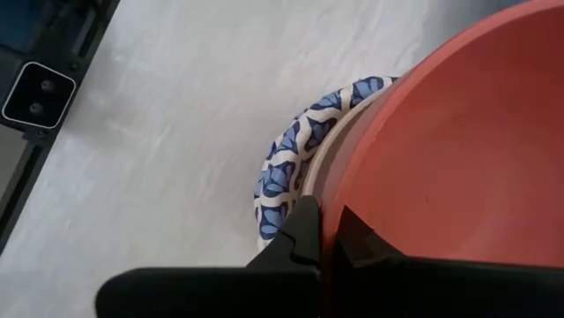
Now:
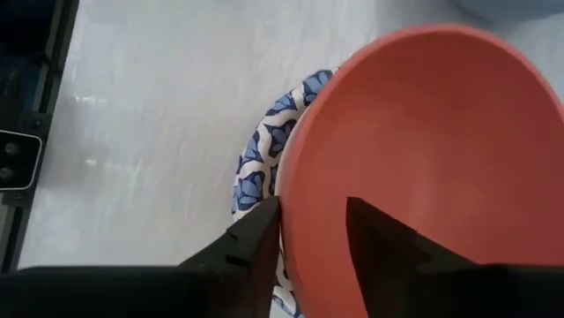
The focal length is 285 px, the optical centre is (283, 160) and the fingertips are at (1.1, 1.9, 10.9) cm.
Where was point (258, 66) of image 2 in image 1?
[304, 59]
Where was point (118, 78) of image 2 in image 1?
[161, 42]
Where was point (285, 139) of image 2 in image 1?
[322, 135]
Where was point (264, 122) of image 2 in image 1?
[308, 115]
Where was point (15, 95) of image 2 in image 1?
[61, 34]
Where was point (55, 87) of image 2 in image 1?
[98, 35]
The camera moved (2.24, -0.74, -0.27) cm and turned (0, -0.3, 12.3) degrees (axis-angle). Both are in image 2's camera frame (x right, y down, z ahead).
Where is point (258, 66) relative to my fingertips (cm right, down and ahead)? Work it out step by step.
In image 1: (304, 59)
Lens distortion: small
Corrected for the turn = (304, 59) rotated by (0, 0.3, -12.3) degrees = (283, 57)
Disparity in x = 283 - 258 = 25 px
Pixels from centre = 283 - 283 = 0 px
Depth = (focal length * move right - pixels from centre * move ahead) / disparity = (285 * 2.24 - 0 * (-0.27)) / 25 = (638.4 - 0) / 25 = 638.4 / 25 = 25.5 cm
Right of the camera = (x - centre x) * depth / focal length = (258 - 283) * 25.5 / 285 = -2.2 cm
Down from the camera = (y - centre y) * depth / focal length = (66 - 160) * 25.5 / 285 = -8.4 cm
Offset = (right, down, depth) - fingertips = (-2.2, -8.4, 25.5) - (1.1, 1.9, 10.9) = (-3.3, -10.3, 14.6) cm
Between the fingers? no
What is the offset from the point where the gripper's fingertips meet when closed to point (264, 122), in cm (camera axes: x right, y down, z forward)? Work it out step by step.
In image 1: (308, 115)
Lens distortion: small
Corrected for the turn = (308, 115) rotated by (0, 0.3, -12.3) degrees = (299, 111)
Disparity in x = 299 - 264 = 35 px
Pixels from centre = 299 - 283 = 16 px
Depth = (focal length * move right - pixels from centre * move ahead) / disparity = (285 * 2.24 - 16 * (-0.27)) / 35 = (638.4 - (-4.32)) / 35 = 642.72 / 35 = 18.4 cm
Right of the camera = (x - centre x) * depth / focal length = (264 - 283) * 18.4 / 285 = -1.2 cm
Down from the camera = (y - centre y) * depth / focal length = (122 - 160) * 18.4 / 285 = -2.5 cm
Offset = (right, down, depth) - fingertips = (-1.2, -2.5, 18.4) - (1.1, 1.9, 10.9) = (-2.3, -4.4, 7.5) cm
Between the fingers? no
